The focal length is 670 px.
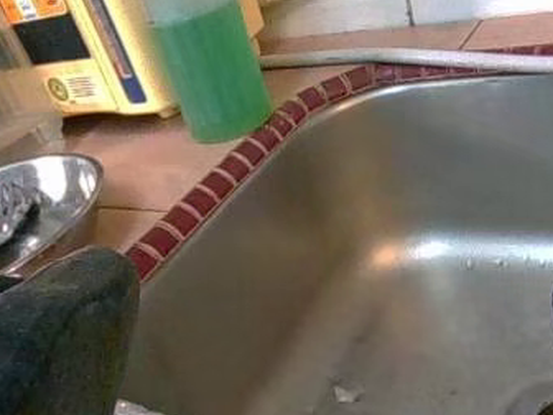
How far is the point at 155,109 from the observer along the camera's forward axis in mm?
458

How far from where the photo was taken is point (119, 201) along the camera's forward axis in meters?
0.40

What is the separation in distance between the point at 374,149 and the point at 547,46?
129mm

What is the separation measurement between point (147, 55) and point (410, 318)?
255 millimetres

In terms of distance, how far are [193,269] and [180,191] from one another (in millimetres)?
53

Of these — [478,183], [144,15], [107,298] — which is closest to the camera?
[107,298]

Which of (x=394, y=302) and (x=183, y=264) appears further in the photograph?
(x=394, y=302)

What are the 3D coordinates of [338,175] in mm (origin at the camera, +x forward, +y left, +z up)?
(469, -44, 23)

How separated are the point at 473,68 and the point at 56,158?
0.27 metres

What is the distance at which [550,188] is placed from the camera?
43.9 centimetres

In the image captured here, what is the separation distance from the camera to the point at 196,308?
1.210 ft

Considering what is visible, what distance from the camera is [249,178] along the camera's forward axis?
41.3 cm

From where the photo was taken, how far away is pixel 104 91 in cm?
47.3

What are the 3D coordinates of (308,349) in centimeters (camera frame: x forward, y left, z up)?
(44.9, -2.2, -9.8)

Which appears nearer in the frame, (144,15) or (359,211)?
(144,15)

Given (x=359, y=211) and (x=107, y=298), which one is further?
(x=359, y=211)

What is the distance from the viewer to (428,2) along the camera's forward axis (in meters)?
0.51

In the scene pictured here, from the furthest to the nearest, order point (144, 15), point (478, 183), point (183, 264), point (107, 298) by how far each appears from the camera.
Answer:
point (478, 183), point (144, 15), point (183, 264), point (107, 298)

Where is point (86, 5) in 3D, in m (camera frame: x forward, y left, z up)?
(0.434, 0.123, 0.131)

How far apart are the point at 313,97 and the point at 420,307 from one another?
0.551ft

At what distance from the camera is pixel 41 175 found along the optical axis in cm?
41.4

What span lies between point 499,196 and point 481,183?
0.62 inches

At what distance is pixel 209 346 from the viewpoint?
0.38 metres
